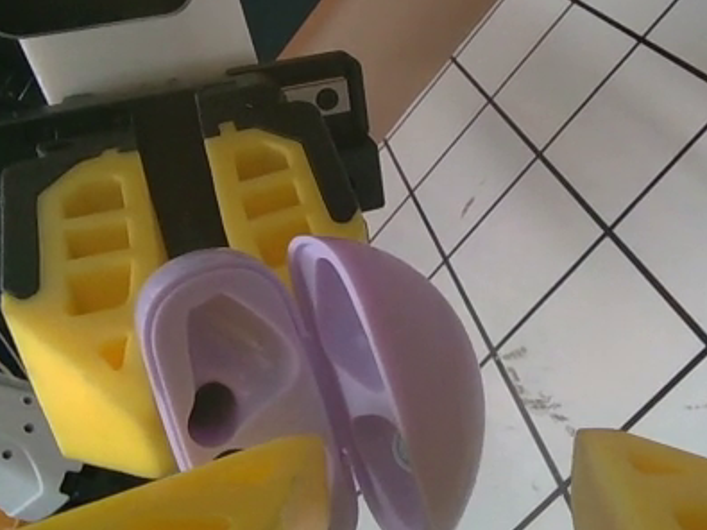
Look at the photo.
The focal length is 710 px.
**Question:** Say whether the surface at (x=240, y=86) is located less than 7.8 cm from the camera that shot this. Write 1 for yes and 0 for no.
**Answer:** 0

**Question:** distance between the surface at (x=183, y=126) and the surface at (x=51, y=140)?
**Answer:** 2.8 cm.

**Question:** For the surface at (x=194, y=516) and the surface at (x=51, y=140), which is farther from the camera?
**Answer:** The surface at (x=51, y=140).

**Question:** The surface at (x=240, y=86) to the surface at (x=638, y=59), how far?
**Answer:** 34.8 cm.

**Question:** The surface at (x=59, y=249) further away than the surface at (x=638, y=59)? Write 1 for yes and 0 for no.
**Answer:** 0

